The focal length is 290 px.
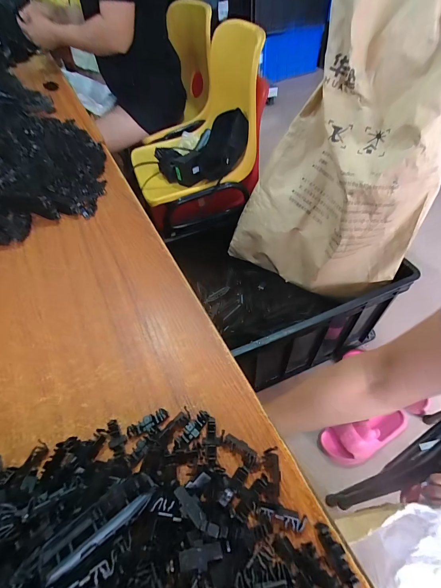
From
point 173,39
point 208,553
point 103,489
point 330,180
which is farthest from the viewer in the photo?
point 173,39

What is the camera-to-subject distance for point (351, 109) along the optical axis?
0.58 metres

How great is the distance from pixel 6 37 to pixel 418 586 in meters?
1.79

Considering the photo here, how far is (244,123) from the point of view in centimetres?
83.7

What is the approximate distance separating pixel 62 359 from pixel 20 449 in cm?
7.8

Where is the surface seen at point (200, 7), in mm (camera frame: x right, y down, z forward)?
(-72, -1031, 1034)

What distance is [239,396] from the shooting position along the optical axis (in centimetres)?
25.4

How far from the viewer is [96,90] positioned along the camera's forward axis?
117.4 centimetres

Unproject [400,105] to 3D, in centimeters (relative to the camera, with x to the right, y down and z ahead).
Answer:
(33.7, -35.3, 53.7)

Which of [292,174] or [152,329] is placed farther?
[292,174]

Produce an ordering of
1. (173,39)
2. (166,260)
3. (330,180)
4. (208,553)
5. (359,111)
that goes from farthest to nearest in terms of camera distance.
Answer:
(173,39), (330,180), (359,111), (166,260), (208,553)

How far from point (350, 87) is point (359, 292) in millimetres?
443

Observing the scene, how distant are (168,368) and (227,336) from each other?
0.42 m

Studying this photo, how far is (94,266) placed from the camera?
363 mm

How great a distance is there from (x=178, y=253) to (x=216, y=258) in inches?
4.60

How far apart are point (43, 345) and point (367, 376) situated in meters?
0.35

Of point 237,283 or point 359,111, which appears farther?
point 237,283

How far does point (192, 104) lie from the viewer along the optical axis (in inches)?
48.30

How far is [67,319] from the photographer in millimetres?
306

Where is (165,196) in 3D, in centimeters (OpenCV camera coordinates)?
(-15.0, -26.7, 78.4)

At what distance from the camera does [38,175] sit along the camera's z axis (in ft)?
1.54

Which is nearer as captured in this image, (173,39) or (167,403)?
(167,403)

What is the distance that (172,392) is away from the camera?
258 millimetres
